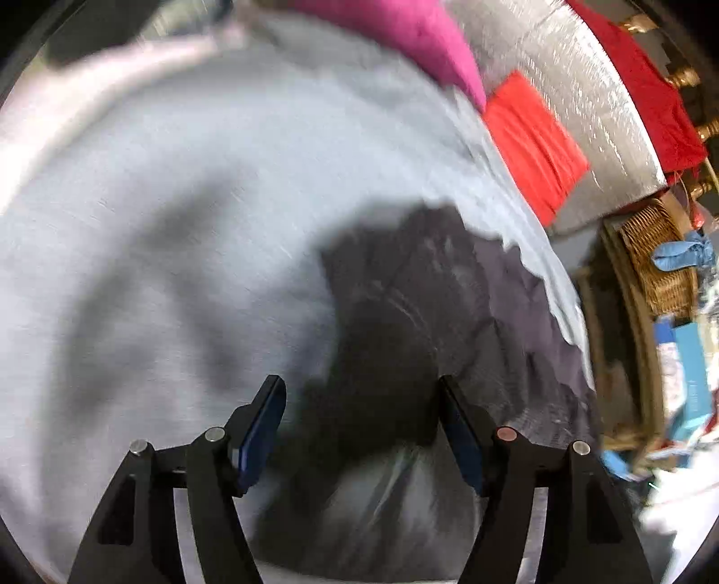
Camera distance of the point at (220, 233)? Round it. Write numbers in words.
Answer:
Fourteen centimetres.
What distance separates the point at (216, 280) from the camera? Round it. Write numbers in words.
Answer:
Fourteen centimetres.
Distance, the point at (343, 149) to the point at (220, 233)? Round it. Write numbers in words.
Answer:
Fifteen centimetres.
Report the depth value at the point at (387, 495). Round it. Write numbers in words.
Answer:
Twelve centimetres.
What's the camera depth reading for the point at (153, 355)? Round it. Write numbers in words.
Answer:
Eleven centimetres.
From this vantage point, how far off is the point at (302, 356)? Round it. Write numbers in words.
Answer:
Fifteen centimetres.
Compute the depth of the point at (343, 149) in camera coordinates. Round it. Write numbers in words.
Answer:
Twenty-three centimetres.
